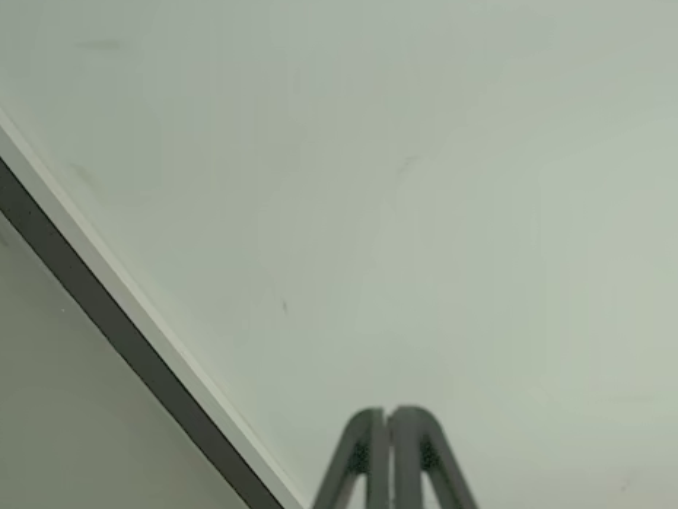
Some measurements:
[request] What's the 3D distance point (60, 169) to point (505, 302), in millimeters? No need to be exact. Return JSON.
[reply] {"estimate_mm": 431}
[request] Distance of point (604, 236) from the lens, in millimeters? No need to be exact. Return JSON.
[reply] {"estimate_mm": 625}
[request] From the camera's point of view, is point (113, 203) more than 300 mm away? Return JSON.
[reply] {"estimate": true}
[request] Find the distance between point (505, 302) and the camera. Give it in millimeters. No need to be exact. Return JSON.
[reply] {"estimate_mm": 666}
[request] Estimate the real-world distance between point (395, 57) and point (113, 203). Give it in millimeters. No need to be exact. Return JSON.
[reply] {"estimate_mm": 295}
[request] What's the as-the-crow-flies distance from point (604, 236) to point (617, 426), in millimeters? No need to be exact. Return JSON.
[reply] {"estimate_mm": 214}
